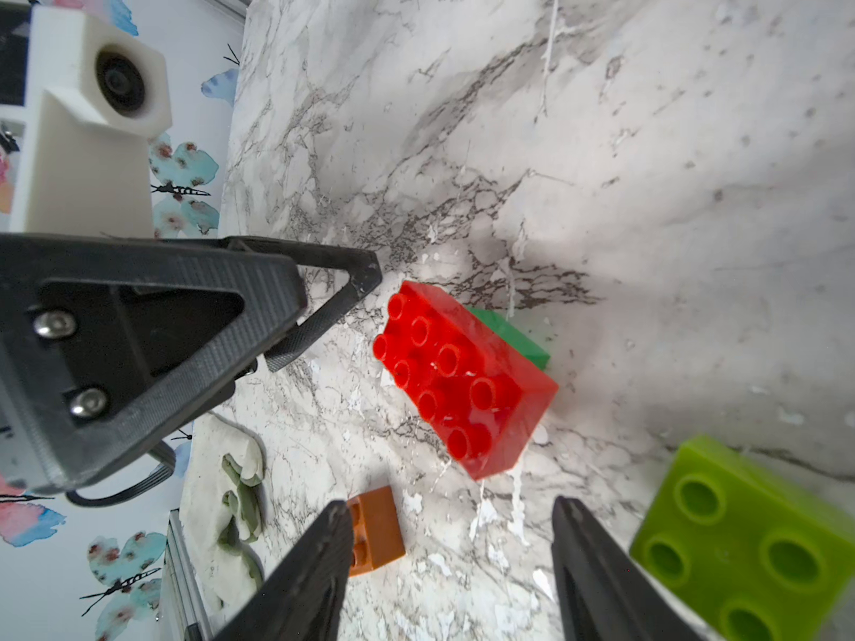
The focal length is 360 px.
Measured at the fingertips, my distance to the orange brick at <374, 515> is 3.9 in.
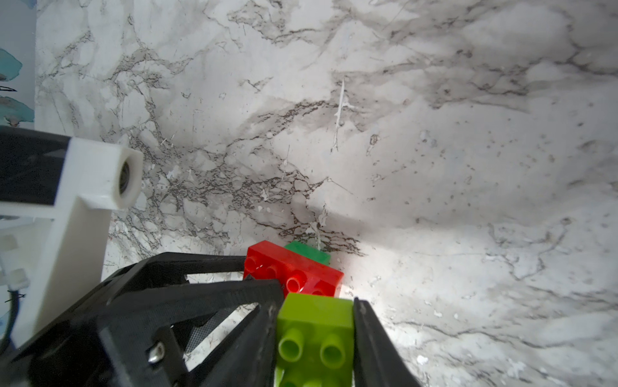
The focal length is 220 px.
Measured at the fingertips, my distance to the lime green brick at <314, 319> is 0.7 in.
